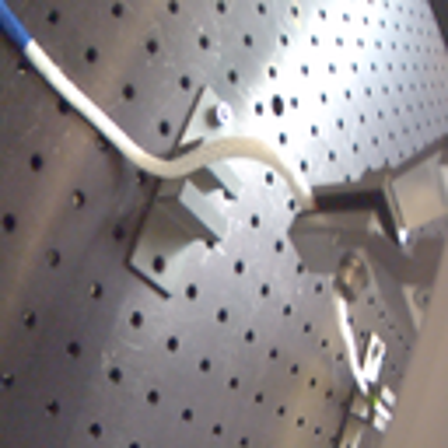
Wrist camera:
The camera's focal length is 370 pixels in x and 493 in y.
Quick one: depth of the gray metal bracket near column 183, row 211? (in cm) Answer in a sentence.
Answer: I'd say 17.9 cm.
